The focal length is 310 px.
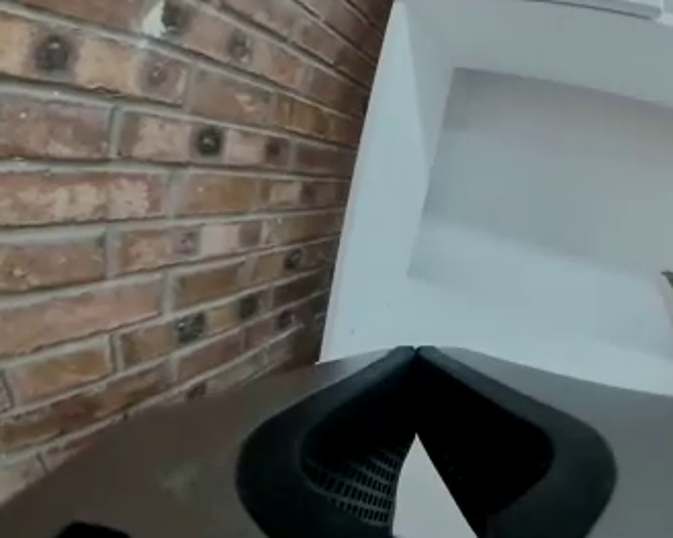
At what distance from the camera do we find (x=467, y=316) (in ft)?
1.773

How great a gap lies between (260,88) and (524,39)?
0.349 metres

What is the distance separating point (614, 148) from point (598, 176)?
0.065 meters

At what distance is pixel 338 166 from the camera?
0.537 meters

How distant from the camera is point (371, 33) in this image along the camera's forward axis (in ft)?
1.465

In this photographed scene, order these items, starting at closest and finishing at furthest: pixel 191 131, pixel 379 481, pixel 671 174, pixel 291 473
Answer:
pixel 291 473
pixel 379 481
pixel 191 131
pixel 671 174

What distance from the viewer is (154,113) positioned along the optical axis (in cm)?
26.5

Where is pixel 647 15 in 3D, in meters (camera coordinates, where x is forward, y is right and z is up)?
(0.128, 0.277, 0.222)

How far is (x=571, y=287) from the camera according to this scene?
50.0 centimetres

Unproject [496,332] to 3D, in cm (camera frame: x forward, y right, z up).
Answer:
(51.5, 27.9, -12.5)

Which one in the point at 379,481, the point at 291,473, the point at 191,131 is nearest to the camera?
the point at 291,473

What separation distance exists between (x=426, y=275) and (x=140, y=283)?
535 millimetres

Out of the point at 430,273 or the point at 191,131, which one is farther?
the point at 430,273

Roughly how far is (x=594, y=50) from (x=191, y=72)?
46.8cm

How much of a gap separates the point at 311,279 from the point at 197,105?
1.233 feet

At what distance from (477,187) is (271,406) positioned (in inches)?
23.62

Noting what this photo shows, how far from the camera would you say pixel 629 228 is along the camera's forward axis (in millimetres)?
411

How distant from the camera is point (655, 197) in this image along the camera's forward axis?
0.368m

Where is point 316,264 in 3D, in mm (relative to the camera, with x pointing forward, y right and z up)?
(600, -39, 7)

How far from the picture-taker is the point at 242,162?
14.76 inches

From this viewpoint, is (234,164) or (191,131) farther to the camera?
(234,164)

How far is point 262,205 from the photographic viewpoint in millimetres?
433

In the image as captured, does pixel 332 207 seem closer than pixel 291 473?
No
